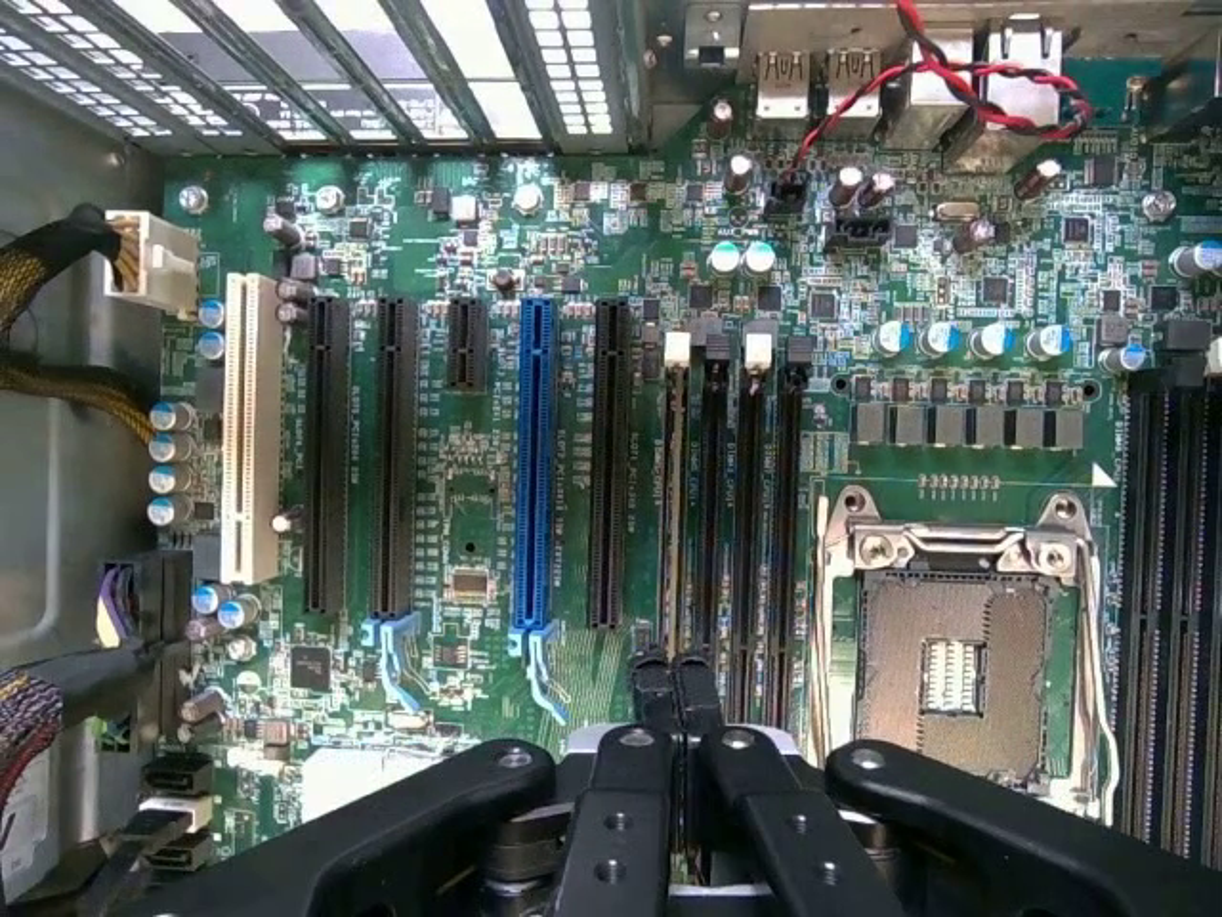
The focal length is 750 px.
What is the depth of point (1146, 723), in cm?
19.9
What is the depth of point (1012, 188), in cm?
20.2
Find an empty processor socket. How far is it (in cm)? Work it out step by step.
Pixel: (955, 660)
Endpoints: (863, 669), (1042, 678)
Size in pixels = √((1042 - 863)² + (678 - 669)²) = 179 px
Physical size ≈ 4.8 cm
Distance from the camera = focal length × physical size / size in pixels = 750 × 4.8 / 179 = 20.1 cm
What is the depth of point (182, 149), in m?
0.216
